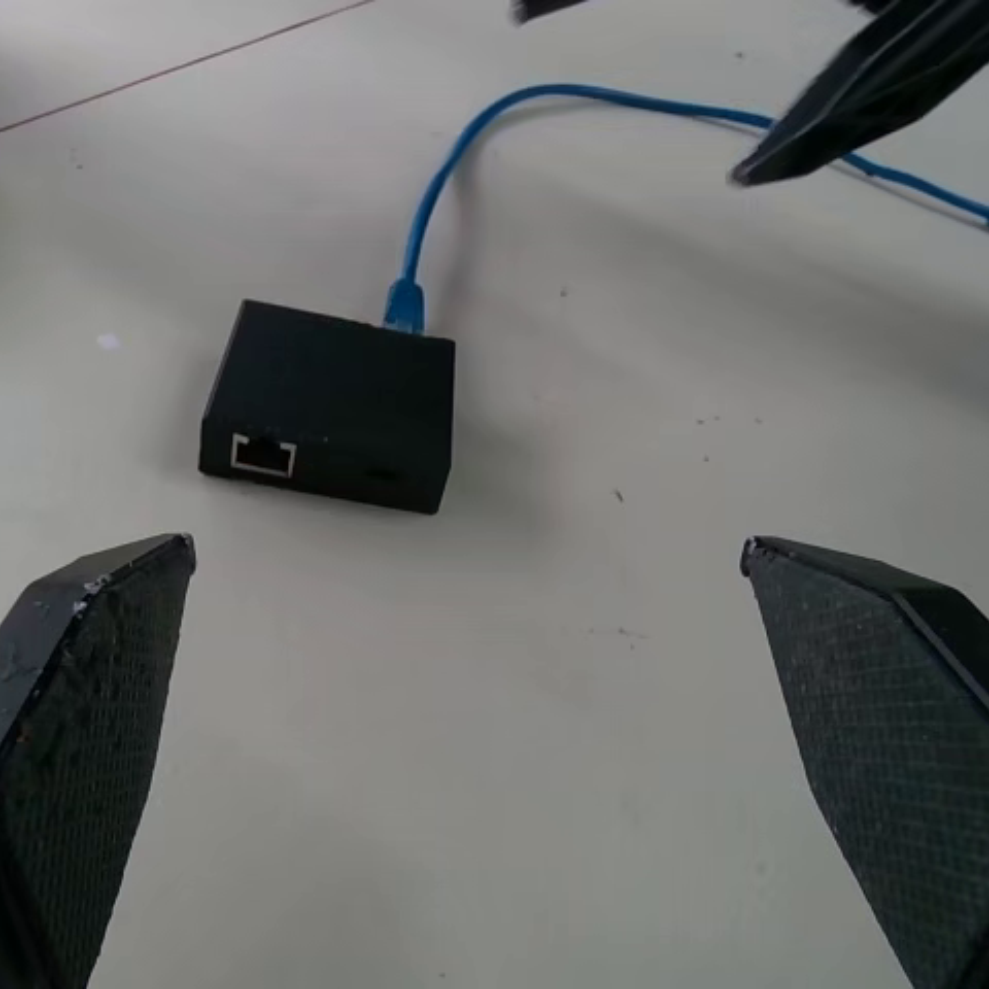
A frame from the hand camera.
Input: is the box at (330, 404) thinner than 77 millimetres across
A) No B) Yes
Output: B) Yes
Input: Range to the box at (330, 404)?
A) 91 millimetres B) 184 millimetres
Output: B) 184 millimetres
